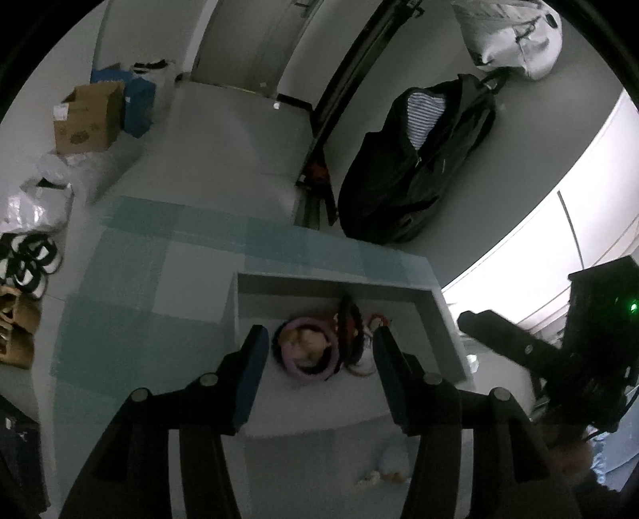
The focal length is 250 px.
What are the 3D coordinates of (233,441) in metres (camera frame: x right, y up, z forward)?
(-0.057, -0.113, 0.129)

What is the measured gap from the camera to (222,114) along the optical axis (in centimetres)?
127.4

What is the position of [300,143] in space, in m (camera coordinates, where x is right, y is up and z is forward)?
(-0.115, 0.819, 1.422)

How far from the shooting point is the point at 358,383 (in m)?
0.197

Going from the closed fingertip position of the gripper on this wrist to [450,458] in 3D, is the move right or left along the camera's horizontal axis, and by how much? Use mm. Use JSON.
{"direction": "right", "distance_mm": 33}

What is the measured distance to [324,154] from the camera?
119.3cm

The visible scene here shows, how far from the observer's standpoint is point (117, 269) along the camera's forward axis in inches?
6.06

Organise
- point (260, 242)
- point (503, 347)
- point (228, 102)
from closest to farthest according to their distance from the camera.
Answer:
point (503, 347) < point (260, 242) < point (228, 102)

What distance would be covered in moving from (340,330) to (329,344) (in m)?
0.024

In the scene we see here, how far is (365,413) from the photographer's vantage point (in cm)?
18.1

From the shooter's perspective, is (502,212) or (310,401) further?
(502,212)

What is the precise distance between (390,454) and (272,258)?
8.47 inches

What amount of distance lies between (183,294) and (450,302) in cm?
55.5

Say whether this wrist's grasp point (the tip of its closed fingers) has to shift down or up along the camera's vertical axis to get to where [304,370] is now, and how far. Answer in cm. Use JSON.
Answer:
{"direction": "down", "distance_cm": 4.1}

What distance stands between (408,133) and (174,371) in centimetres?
46.7

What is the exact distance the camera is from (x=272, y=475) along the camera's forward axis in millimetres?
124

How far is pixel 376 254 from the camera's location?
1.048 feet

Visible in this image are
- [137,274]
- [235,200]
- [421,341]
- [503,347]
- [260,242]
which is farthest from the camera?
[235,200]

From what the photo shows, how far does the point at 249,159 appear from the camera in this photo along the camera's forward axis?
107.9cm

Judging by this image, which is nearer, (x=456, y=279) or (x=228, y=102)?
(x=456, y=279)

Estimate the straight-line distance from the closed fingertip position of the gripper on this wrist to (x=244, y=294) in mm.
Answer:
62

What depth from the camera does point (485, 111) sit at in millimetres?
312

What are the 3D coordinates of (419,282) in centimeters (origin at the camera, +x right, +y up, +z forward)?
(14.0, -1.4, 32.5)

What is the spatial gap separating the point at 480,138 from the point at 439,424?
54.1 cm

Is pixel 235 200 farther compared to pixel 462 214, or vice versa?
pixel 235 200

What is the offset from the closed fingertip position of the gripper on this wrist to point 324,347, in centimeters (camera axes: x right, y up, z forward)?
(0.5, -2.4, 5.6)

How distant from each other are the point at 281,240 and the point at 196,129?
1253mm
